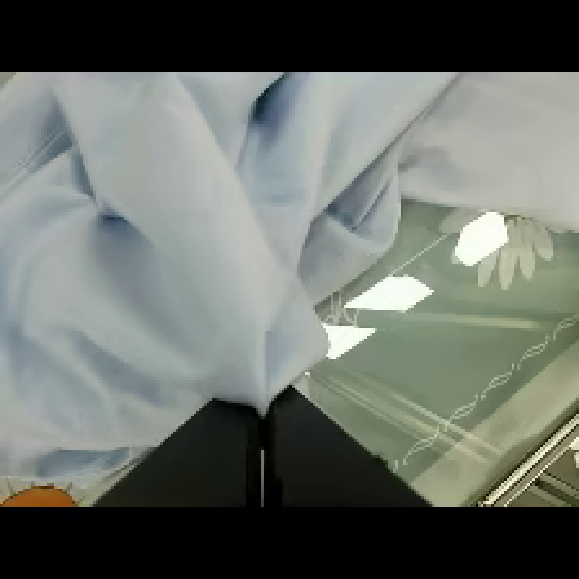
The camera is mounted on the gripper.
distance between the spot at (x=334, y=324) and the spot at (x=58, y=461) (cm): 14.9
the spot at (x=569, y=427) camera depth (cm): 44.2
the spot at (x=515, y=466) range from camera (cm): 42.3
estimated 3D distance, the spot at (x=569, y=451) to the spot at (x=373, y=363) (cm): 20.8
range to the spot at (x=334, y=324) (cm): 32.5
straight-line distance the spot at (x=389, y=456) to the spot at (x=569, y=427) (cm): 16.4
